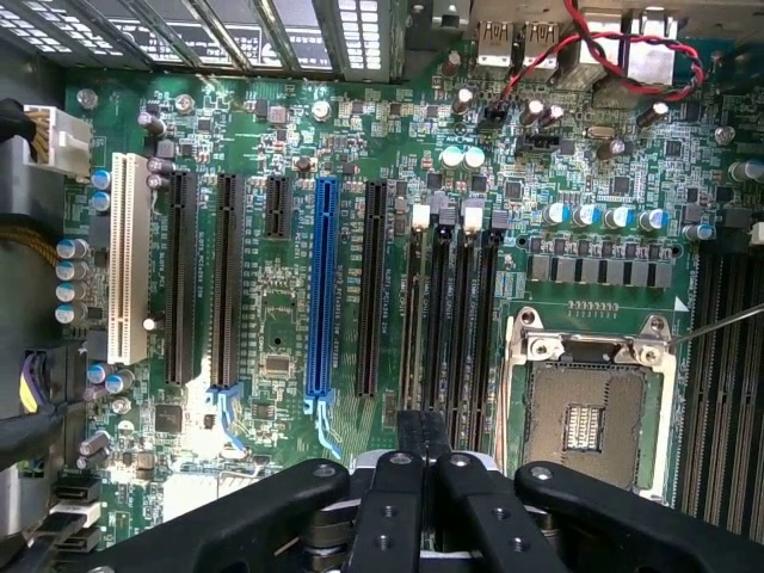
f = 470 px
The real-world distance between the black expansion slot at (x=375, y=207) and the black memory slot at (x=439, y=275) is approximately 1.5 in.
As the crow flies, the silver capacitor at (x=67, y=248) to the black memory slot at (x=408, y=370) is 5.9 in.
